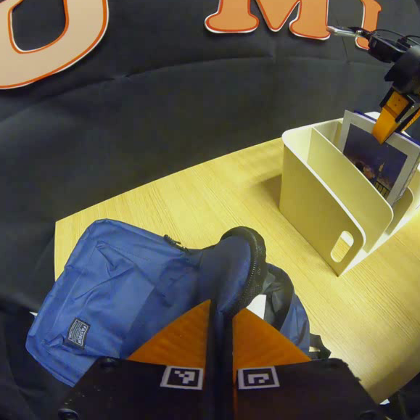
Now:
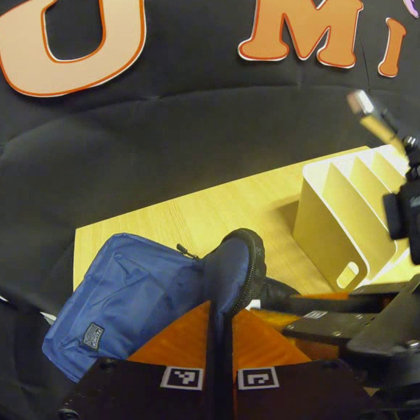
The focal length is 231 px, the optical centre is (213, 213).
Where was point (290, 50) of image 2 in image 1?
[260, 22]
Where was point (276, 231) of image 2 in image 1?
[261, 205]
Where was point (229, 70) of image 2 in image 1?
[197, 44]
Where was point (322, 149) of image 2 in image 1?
[304, 121]
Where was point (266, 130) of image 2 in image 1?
[242, 103]
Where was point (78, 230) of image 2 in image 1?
[58, 222]
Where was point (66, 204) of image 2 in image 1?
[42, 196]
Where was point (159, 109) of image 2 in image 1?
[127, 88]
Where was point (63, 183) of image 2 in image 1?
[37, 174]
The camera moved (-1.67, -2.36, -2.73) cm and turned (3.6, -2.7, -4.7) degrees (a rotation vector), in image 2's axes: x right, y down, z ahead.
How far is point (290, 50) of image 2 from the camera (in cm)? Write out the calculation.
In image 1: (260, 22)
Lens distortion: too large to triangulate
Estimated depth ≈ 36.1 cm
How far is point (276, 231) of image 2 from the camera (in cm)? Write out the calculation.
In image 1: (261, 205)
Lens distortion: small
Corrected for the turn = (261, 205) rotated by (-3.6, 2.7, 4.7) degrees = (272, 224)
Shift in y = 224 - 231 = -7 px, too small to triangulate
Estimated depth ≈ 54.3 cm
